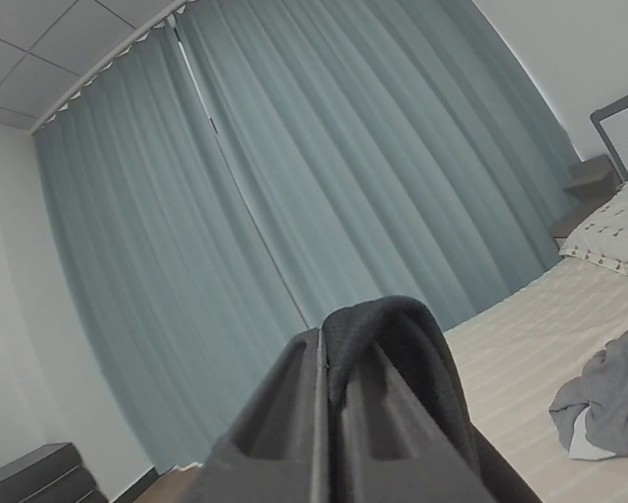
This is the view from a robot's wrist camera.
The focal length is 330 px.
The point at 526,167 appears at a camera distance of 1.49 m.
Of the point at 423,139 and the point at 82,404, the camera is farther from the point at 82,404.
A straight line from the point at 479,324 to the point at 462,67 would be 1.29 m long.
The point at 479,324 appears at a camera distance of 1.26 m.
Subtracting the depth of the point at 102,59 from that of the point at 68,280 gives 0.29 m.
